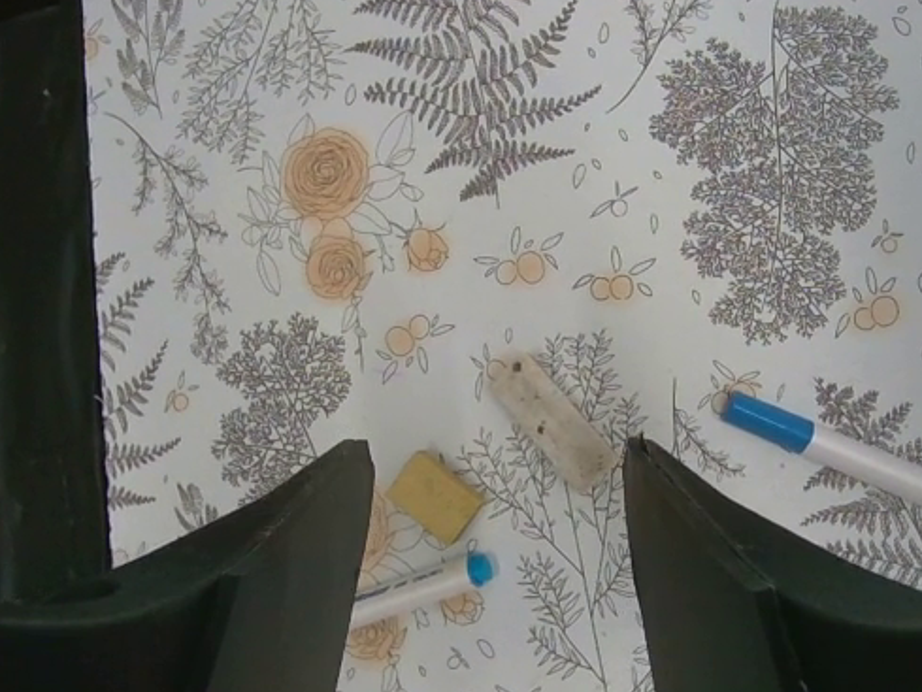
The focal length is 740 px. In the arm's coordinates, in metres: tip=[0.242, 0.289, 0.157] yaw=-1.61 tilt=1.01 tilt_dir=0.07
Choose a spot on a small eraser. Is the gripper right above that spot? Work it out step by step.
Small eraser: pixel (542, 410)
Spot straight below the gripper: (558, 455)
Gap right in the image ≈ -0.006 m
Gap up in the image ≈ 0.017 m
Image right, in the arm's axes = (cos(yaw), sin(yaw)) = (cos(-1.61), sin(-1.61)) = (-0.039, -0.999)
Image up, in the arm's axes = (-sin(yaw), cos(yaw)) = (0.999, -0.039)
Move = gap right × image right + gap up × image up = -0.006 × (-0.039, -0.999) + 0.017 × (0.999, -0.039) = (0.017, 0.005) m
Goal = tip + move = (0.242, 0.289) + (0.017, 0.005) = (0.259, 0.294) m
Distance to move = √(0.017² + 0.005²) = 0.018 m
Lined up (within 0.02 m)? 0.018 < 0.02, so yes
